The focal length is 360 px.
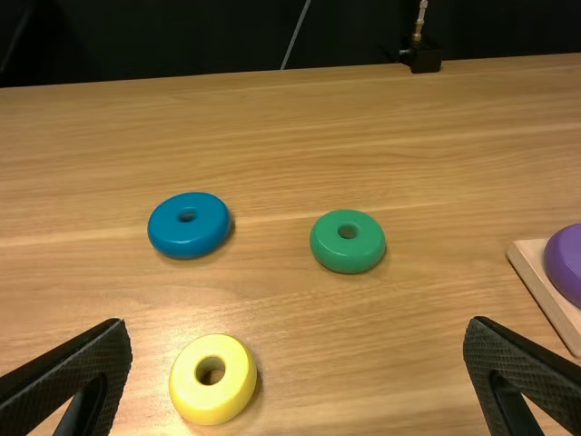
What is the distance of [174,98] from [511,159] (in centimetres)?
43.3

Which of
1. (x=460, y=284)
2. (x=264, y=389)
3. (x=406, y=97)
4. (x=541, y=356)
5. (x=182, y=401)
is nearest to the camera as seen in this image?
(x=541, y=356)

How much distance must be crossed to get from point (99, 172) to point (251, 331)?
25.5 centimetres

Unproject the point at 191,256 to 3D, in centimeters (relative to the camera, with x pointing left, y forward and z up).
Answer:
(7.9, 27.3, -3.1)

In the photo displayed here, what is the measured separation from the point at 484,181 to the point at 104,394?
36.3cm

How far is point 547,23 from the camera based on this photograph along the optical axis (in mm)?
624

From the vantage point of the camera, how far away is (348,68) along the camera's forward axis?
22.50 inches

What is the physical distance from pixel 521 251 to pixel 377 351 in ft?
0.433

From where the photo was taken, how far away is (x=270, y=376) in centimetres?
20.9

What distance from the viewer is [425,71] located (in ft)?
1.815

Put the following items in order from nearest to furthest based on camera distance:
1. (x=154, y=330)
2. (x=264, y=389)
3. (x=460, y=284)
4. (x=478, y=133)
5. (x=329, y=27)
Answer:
(x=264, y=389), (x=154, y=330), (x=460, y=284), (x=478, y=133), (x=329, y=27)

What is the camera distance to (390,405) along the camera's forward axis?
0.196 m

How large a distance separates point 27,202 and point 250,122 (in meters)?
0.250

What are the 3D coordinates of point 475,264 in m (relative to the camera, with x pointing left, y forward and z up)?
(-0.138, 0.269, -0.037)

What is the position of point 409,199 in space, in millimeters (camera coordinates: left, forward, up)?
(-107, 328, 15)

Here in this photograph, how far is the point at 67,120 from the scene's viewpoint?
18.10 inches

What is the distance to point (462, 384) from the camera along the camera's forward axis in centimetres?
20.3

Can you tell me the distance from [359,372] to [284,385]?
45mm

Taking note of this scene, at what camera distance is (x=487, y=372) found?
0.072 m

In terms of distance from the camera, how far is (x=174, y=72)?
597 mm

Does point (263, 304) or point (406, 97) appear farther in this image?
point (406, 97)

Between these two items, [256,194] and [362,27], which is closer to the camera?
[256,194]
